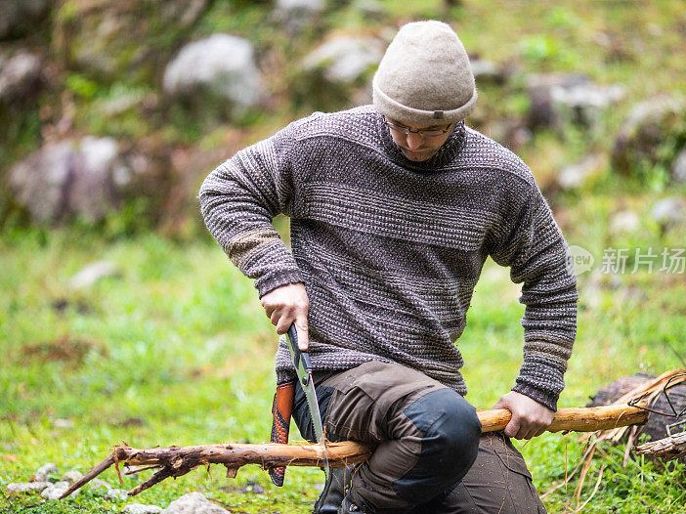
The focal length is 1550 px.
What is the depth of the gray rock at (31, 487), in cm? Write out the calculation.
Edges: (6, 487), (51, 484)
Physical span ≈ 17.1 cm
Span in pixels = √((51 − 6)² + (487 − 484)²) = 45 px
Distance = focal length × physical span ÷ span in pixels = 1550 × 17.1 ÷ 45 = 589.0 cm
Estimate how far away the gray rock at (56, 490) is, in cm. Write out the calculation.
Edges: (44, 499), (66, 481)
Physical span ≈ 10.6 cm
Span in pixels = √((66 − 44)² + (499 − 481)²) = 28 px
Distance = focal length × physical span ÷ span in pixels = 1550 × 10.6 ÷ 28 = 586.8 cm
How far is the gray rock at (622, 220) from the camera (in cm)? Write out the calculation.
Edges: (609, 222), (640, 222)
Physical span ≈ 24.7 cm
Span in pixels = 640 − 609 = 31 px
Distance = focal length × physical span ÷ span in pixels = 1550 × 24.7 ÷ 31 = 1235.0 cm
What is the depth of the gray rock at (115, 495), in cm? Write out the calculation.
Edges: (104, 495), (128, 497)
Physical span ≈ 9.0 cm
Span in pixels = √((128 − 104)² + (497 − 495)²) = 24 px
Distance = focal length × physical span ÷ span in pixels = 1550 × 9.0 ÷ 24 = 581.2 cm
